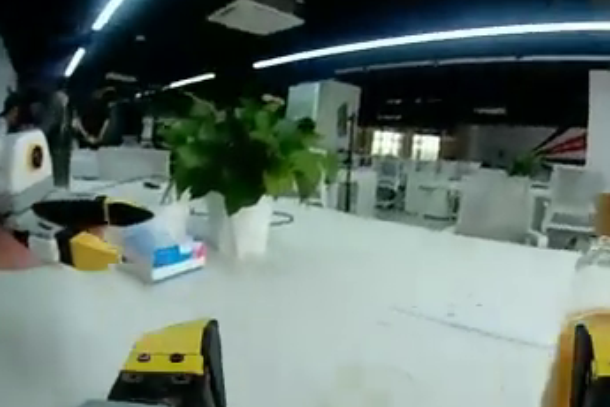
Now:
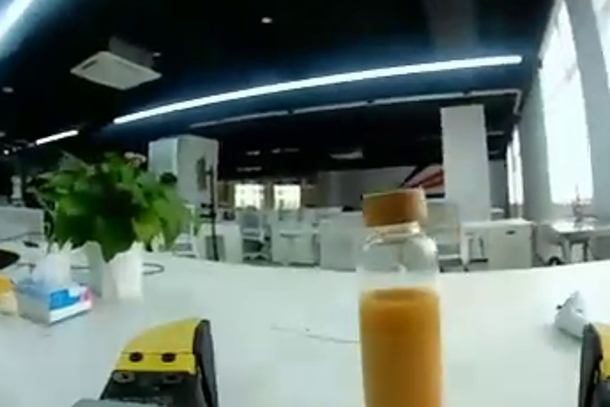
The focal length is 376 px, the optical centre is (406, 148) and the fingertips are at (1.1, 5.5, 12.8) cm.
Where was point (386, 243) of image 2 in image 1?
out of view
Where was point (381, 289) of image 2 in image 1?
[604, 308]
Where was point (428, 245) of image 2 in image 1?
out of view
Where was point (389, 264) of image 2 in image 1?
out of view
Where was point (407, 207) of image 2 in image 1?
out of view
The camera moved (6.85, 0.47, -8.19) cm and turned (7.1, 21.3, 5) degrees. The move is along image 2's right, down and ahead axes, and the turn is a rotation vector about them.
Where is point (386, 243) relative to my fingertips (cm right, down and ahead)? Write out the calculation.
In image 1: out of view, so can't triangulate
Depth by eye ≈ 27.8 cm
Right of the camera ≈ -1.6 cm
Down from the camera ≈ 7.2 cm
From the fingertips = (right, down, depth) - fingertips = (-1.6, 7.2, 27.8) - (1.1, 5.5, 12.8) = (-2.7, 1.7, 15.0) cm
Would the fingertips close on that exact spot? no
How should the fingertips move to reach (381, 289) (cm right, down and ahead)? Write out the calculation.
In image 1: (604, 308)
Lens distortion: too large to triangulate
Depth by eye ≈ 26.9 cm
Right of the camera ≈ -1.9 cm
Down from the camera ≈ 10.6 cm
From the fingertips = (right, down, depth) - fingertips = (-1.9, 10.6, 26.9) - (1.1, 5.5, 12.8) = (-3.0, 5.1, 14.1) cm
Would the fingertips close on that exact spot? no
